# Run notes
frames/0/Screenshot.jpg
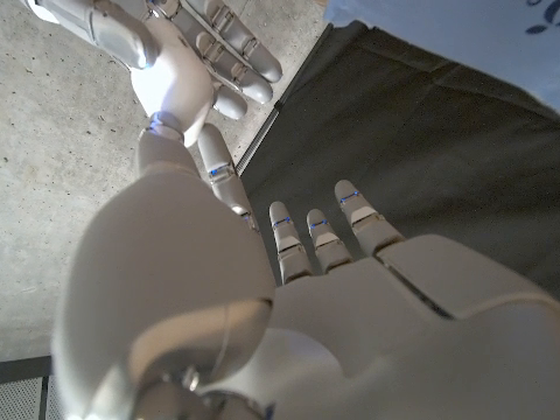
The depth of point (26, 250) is 0.751 m.
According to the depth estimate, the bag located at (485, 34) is 0.123 m from the camera.
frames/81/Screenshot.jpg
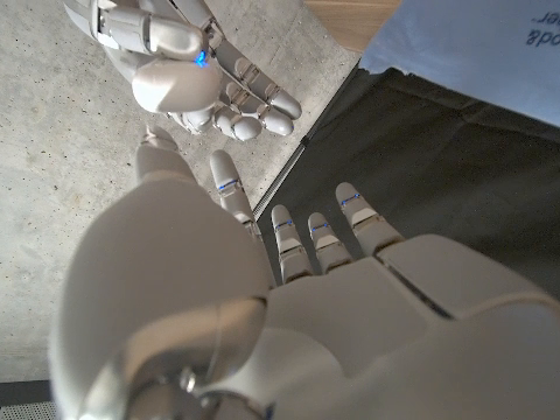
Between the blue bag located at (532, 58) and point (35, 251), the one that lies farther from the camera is point (35, 251).
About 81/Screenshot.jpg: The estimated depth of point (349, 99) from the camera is 0.742 m.
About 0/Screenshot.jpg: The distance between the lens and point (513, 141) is 0.400 m.
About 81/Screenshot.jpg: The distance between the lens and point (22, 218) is 0.674 m.
